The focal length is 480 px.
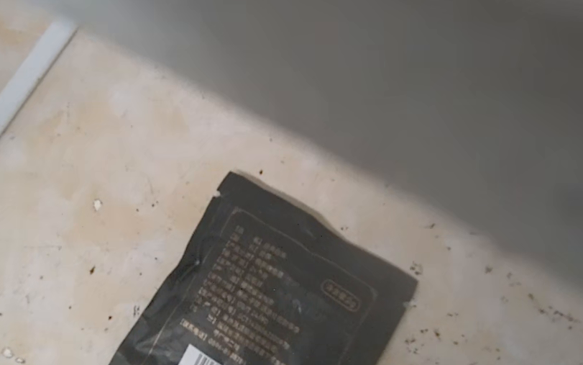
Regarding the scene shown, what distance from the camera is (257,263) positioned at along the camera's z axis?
0.571 ft

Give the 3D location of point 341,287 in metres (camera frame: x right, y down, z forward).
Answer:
(0.016, 0.035, 0.171)

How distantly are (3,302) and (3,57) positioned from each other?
106mm

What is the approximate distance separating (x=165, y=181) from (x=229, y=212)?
29 mm

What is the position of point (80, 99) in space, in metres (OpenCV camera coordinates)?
(-0.091, -0.032, 0.203)

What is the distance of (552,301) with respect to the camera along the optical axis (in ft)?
0.563

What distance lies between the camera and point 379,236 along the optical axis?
18.0 cm

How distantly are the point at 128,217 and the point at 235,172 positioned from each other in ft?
0.147

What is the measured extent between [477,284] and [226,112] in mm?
110

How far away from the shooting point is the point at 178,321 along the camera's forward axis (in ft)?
0.539

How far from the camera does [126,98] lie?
0.665ft

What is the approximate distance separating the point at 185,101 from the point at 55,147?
57 millimetres

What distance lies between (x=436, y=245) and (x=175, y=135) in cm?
10.6

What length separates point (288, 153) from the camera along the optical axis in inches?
7.60

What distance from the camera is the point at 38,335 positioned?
0.163 metres

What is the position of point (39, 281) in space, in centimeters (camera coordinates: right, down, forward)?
(-9.8, 3.5, 17.1)

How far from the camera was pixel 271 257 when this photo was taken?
0.175 m

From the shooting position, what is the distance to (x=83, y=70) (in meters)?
0.209
